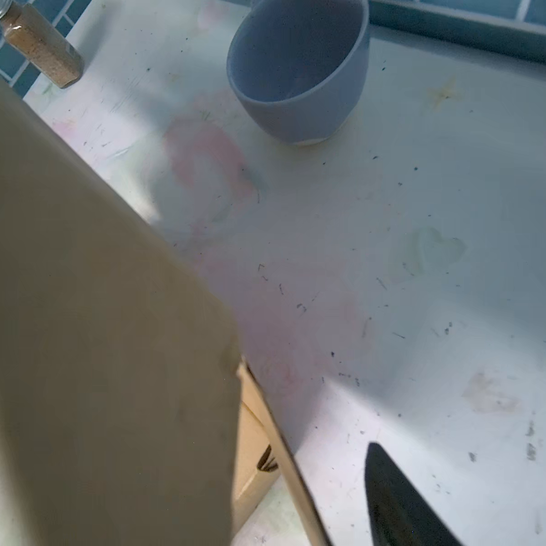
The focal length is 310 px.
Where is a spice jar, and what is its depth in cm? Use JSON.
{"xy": [31, 35], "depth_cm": 44.1}
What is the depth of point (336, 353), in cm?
24.7
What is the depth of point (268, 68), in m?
0.295
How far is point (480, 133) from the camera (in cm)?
25.2
